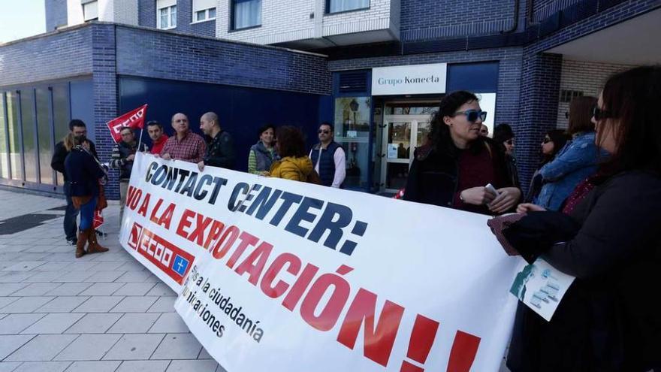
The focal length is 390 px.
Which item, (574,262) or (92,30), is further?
(92,30)

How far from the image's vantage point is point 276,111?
451 inches

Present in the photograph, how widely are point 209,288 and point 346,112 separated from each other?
9534 mm

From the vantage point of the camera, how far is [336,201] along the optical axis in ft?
8.15

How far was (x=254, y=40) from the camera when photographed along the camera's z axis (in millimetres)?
12273

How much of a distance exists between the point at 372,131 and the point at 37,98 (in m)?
9.70

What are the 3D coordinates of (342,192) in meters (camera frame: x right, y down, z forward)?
(0.08, 0.04, 2.50)

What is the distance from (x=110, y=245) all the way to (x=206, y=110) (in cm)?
540

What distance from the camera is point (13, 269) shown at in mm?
4891

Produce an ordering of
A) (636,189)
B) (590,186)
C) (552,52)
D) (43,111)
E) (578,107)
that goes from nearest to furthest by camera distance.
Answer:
(636,189) < (590,186) < (578,107) < (552,52) < (43,111)

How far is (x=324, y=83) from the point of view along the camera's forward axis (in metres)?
12.0

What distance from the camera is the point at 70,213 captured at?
235 inches

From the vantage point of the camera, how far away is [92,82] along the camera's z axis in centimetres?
952

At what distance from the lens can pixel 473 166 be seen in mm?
2344

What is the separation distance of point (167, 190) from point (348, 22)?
7.71 m

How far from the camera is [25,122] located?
11.6 m

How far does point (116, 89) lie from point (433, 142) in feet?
30.4

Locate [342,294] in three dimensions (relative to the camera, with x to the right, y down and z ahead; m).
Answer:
(0.07, 0.58, 2.08)

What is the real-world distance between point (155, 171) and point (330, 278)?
3679 millimetres

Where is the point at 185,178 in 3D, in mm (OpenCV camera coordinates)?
(-1632, -85, 4355)

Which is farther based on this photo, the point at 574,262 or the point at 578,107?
the point at 578,107

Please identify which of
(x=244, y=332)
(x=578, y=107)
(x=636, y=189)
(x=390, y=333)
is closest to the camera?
(x=636, y=189)

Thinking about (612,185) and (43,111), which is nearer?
(612,185)
